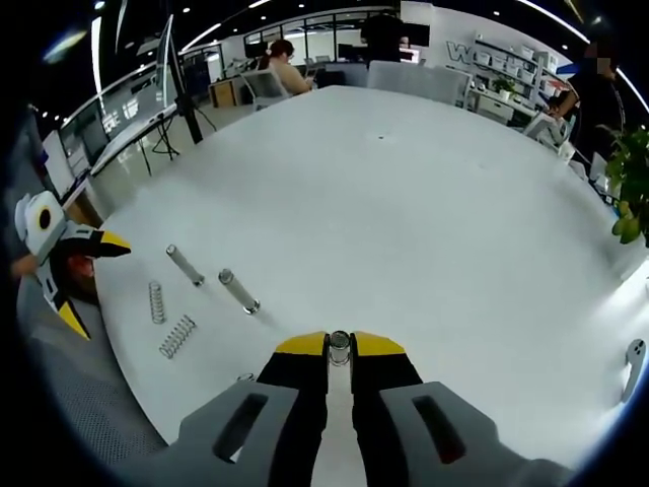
Guess how far point (x=429, y=107) is from the lens.
[A] 0.307 meters [B] 0.653 meters
Answer: B
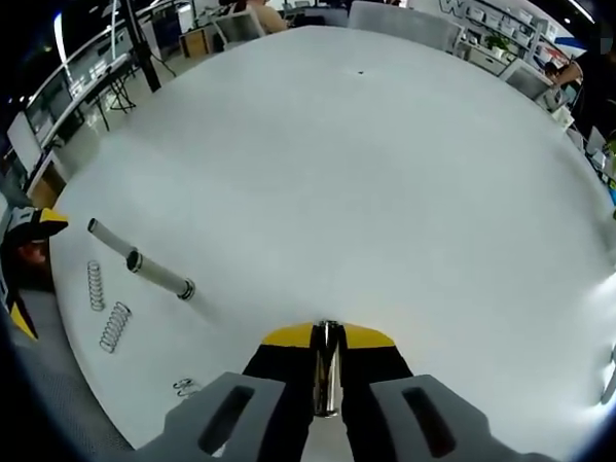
Guess how far point (x=153, y=240) is from the lens.
[A] 0.285 meters [B] 0.051 meters [C] 0.091 meters [D] 0.161 meters
Answer: D
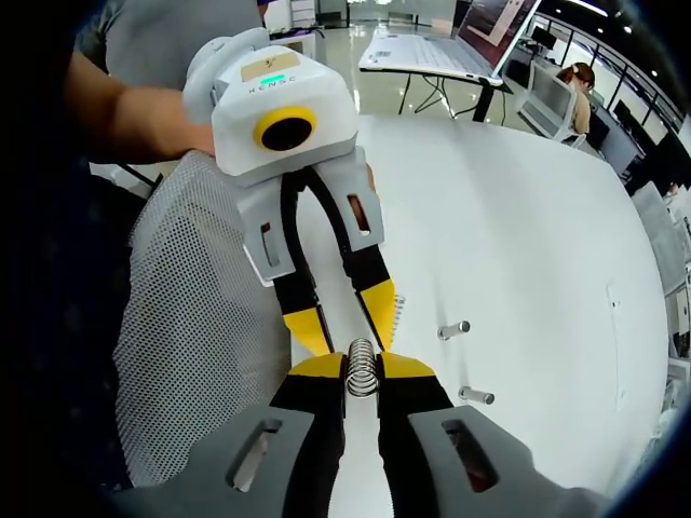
Guess how far point (x=247, y=370) is from the lens.
[A] 0.206 meters [B] 0.319 meters
Answer: A
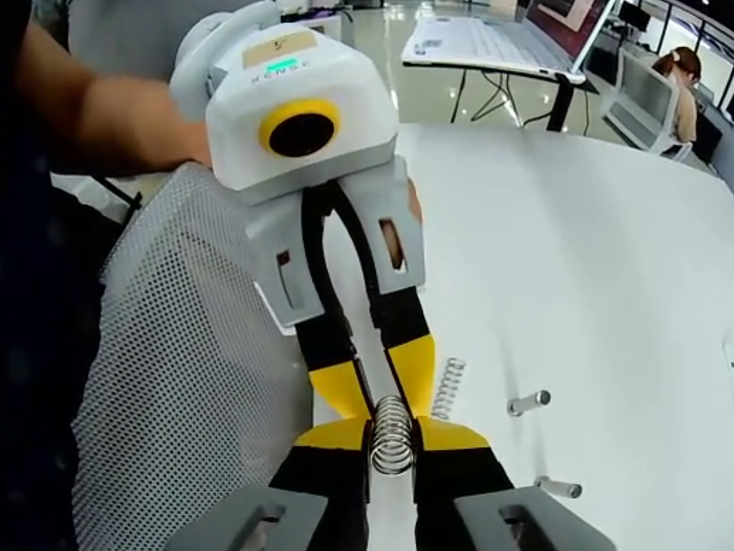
Guess how far point (x=320, y=39) is from the lens.
[A] 0.164 meters [B] 0.343 meters [C] 0.079 meters
Answer: C
